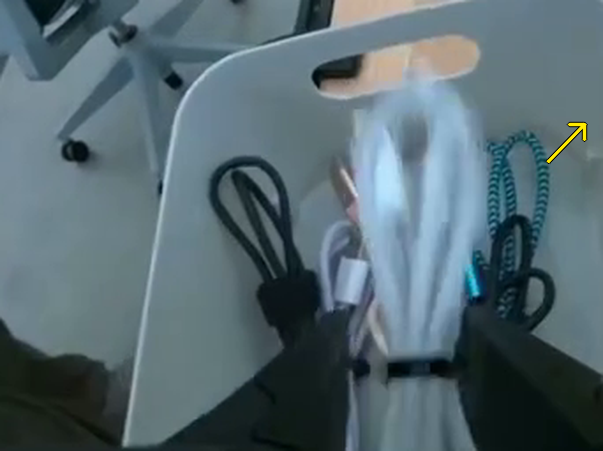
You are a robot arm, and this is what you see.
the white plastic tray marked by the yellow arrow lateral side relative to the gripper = right
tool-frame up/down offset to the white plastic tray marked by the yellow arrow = up by 25 millimetres
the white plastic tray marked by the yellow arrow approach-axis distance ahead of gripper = 85 millimetres
